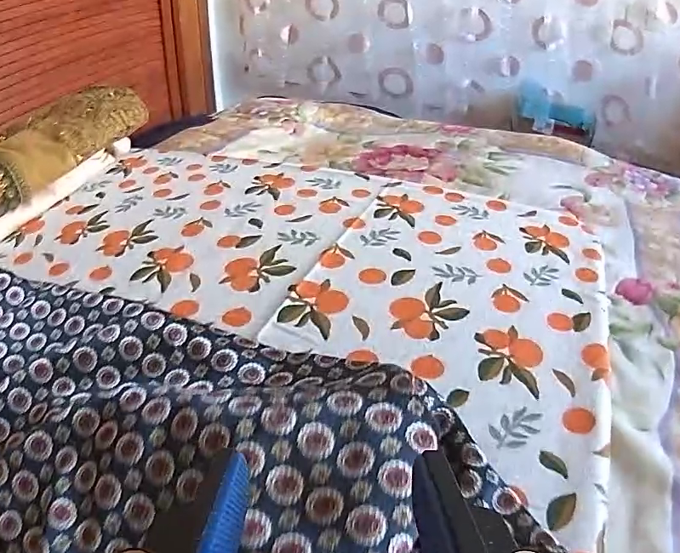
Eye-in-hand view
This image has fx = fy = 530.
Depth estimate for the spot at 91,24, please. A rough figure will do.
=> 111 centimetres
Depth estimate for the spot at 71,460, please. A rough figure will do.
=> 26 centimetres
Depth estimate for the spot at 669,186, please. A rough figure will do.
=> 131 centimetres
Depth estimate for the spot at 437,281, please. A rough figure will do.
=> 44 centimetres
